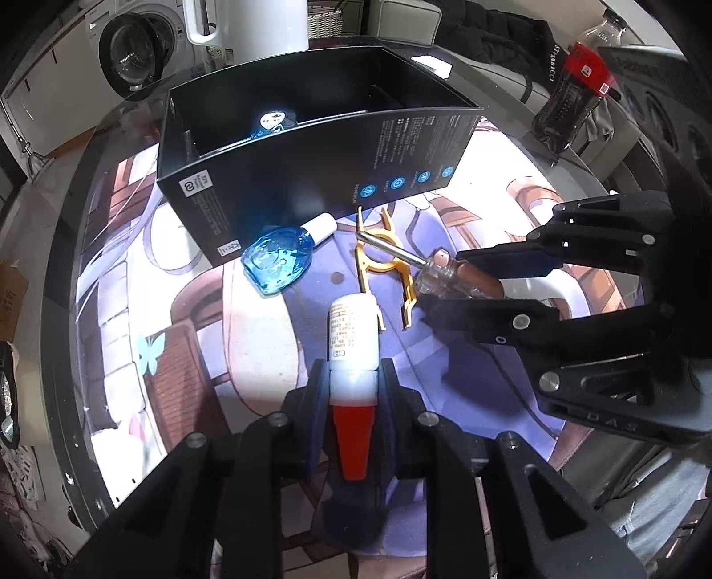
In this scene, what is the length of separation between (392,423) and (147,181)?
0.833 feet

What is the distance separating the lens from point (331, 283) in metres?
0.150

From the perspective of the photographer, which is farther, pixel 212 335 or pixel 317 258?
pixel 317 258

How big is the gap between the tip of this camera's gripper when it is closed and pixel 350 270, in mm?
54

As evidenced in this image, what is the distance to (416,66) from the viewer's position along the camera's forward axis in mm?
142

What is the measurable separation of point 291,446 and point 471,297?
0.331 ft

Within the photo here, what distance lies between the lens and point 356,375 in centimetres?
11.1

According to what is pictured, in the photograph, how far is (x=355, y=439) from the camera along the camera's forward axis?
0.104 metres

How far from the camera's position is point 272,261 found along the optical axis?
14.1 centimetres

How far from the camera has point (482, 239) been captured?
0.567 ft

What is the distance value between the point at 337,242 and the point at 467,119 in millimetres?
109

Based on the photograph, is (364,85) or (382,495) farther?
(364,85)

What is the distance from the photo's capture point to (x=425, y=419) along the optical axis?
78mm

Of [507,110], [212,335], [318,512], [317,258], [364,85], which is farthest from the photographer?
[507,110]

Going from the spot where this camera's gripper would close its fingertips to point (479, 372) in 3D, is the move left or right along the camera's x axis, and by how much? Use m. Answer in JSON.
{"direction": "right", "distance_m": 0.070}

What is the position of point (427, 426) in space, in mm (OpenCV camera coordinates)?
(22, 40, 75)

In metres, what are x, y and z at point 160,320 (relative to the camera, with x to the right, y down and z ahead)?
(-0.114, 0.015, 0.131)

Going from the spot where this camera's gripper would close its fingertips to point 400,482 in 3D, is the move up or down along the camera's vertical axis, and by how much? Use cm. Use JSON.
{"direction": "down", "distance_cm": 5.8}

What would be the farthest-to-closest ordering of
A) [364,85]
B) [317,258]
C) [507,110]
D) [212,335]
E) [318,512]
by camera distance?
[507,110] > [364,85] > [317,258] > [212,335] > [318,512]

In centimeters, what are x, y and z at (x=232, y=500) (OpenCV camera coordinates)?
(-2.8, 4.7, 4.5)

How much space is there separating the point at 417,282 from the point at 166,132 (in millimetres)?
153

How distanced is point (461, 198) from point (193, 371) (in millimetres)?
210

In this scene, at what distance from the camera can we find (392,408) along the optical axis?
0.087 metres

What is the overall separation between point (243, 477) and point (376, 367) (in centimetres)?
7.5

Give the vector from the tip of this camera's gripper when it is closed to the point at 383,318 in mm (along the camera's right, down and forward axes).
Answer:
(16, -23, 14)

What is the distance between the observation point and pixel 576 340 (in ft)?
0.225

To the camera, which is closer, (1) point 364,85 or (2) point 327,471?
(2) point 327,471
